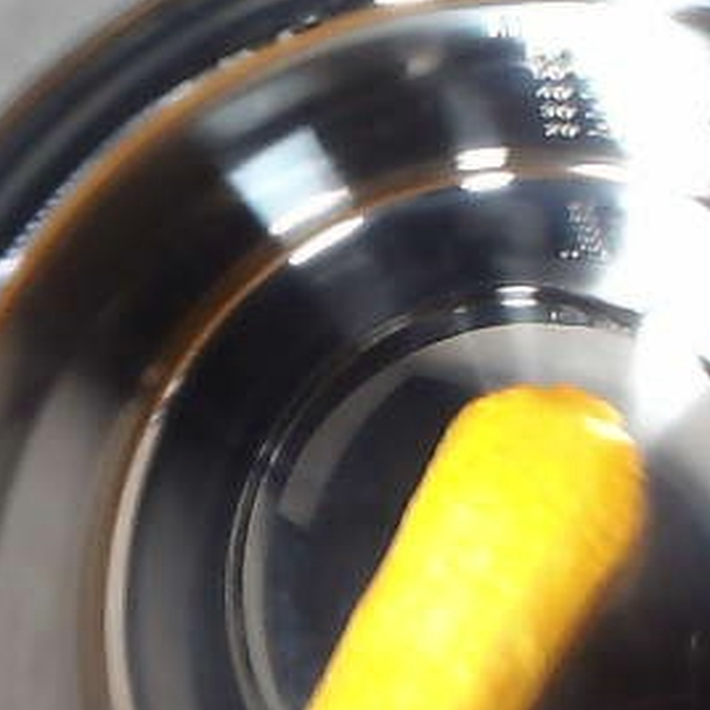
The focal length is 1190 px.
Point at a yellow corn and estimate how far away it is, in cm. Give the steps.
Pixel: (467, 621)
Edge pixels: (353, 609), (535, 702)
Size in the image = √((535 − 353)² + (702 − 609)²) = 204 px
True size ≈ 3.9 cm
Depth = focal length × true size ÷ size in the image = 1190 × 3.9 ÷ 204 = 22.8 cm
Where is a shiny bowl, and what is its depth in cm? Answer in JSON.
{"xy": [14, 223], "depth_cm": 23.8}
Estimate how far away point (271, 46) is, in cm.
24.3
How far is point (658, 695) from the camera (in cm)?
25.1
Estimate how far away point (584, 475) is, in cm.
22.9
